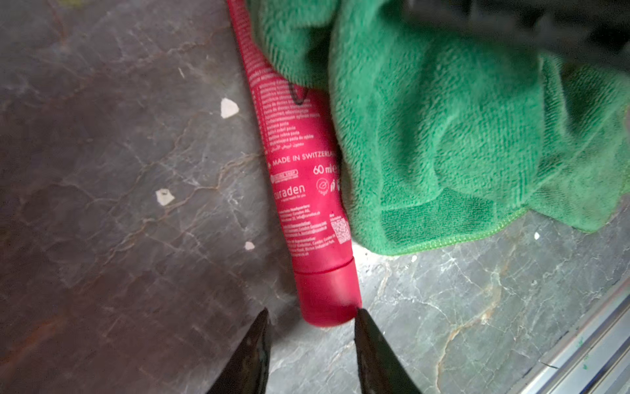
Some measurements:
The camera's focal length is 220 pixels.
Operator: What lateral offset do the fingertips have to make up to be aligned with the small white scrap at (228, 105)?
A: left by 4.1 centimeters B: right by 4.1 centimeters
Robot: A: left by 4.1 centimeters
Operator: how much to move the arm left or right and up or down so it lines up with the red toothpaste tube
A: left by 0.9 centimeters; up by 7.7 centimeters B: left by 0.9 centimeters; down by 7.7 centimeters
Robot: A: left by 0.9 centimeters; up by 7.7 centimeters
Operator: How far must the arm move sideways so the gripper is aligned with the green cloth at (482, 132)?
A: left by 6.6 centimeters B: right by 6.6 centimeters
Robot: B: right by 6.6 centimeters
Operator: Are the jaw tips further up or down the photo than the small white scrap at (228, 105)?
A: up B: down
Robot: B: down
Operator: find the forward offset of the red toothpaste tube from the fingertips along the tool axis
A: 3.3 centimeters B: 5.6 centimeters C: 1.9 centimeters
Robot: A: 3.3 centimeters
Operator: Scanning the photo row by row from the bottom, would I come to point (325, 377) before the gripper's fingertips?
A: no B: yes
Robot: B: yes
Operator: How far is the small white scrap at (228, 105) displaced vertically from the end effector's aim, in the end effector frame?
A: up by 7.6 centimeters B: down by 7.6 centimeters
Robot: A: up by 7.6 centimeters
